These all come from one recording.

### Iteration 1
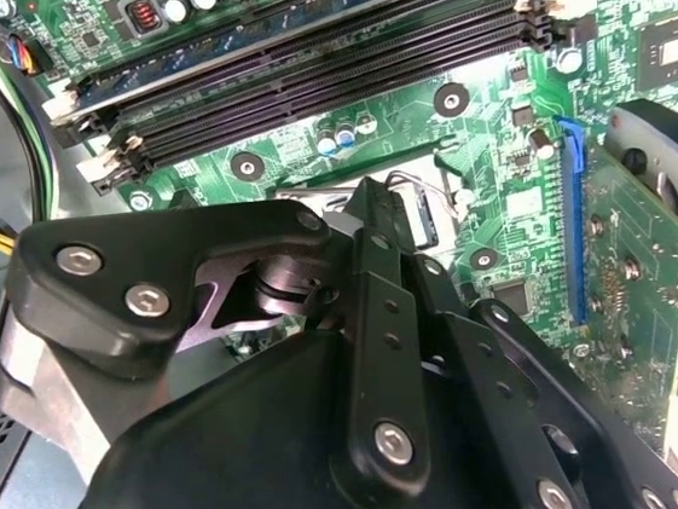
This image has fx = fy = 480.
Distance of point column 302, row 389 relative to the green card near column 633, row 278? 4.9 inches

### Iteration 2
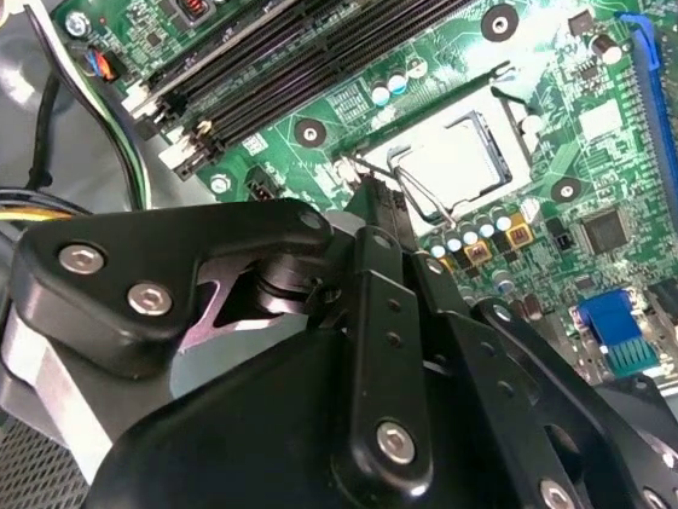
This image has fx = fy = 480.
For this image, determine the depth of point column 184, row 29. 6.2 inches
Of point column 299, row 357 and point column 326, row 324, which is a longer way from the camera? Point column 326, row 324
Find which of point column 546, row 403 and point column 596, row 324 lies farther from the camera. Point column 596, row 324
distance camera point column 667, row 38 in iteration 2 5.3 inches
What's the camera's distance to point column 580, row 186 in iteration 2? 7.7 inches
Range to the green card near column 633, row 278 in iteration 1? 5.9 inches
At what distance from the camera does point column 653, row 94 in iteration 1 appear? 6.4 inches
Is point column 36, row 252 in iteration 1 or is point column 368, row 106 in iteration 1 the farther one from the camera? Point column 368, row 106 in iteration 1
